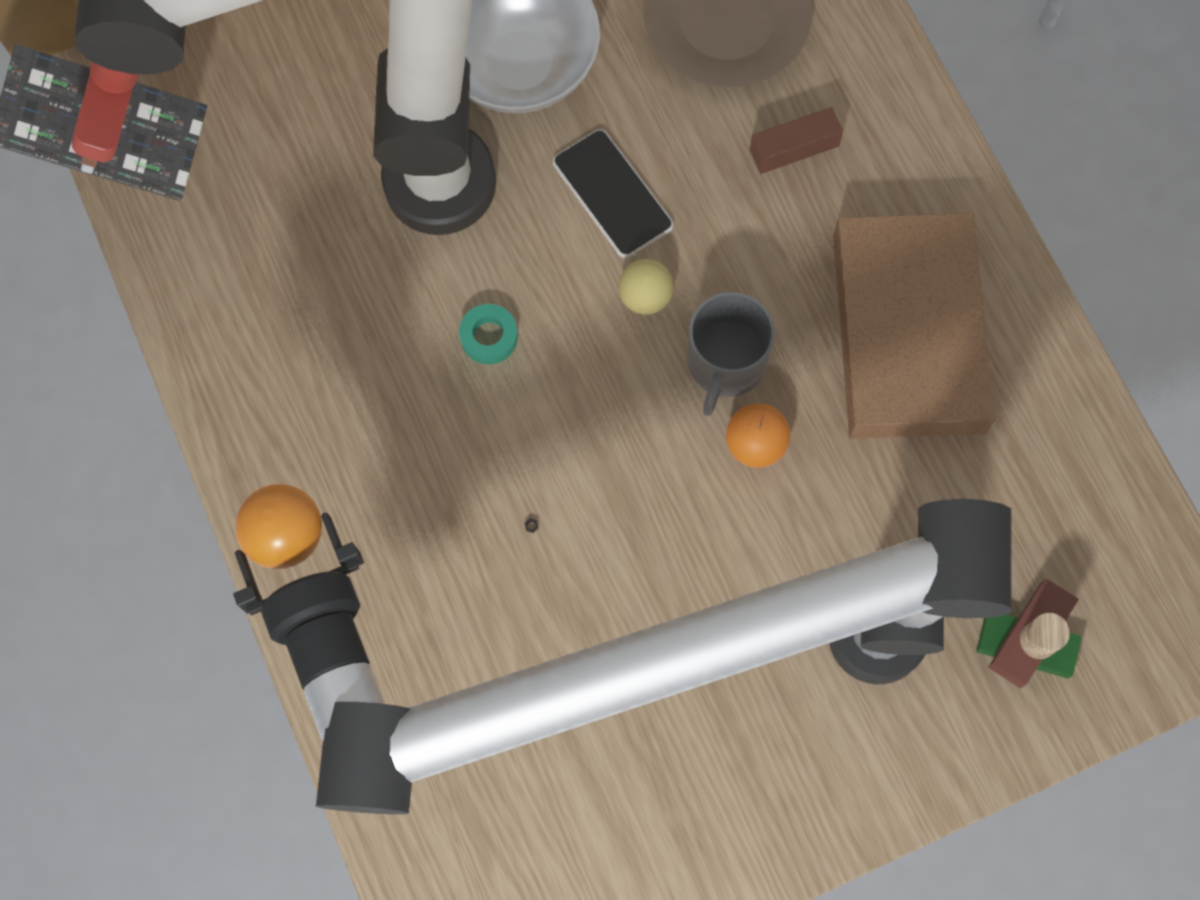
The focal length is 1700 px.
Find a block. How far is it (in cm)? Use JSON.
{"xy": [1011, 648], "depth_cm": 162.4}
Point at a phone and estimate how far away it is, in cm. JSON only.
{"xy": [613, 193], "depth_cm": 180.6}
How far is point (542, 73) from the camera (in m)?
1.852
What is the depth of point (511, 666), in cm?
167.5
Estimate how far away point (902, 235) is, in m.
1.745
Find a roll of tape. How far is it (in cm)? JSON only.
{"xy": [480, 319], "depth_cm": 176.0}
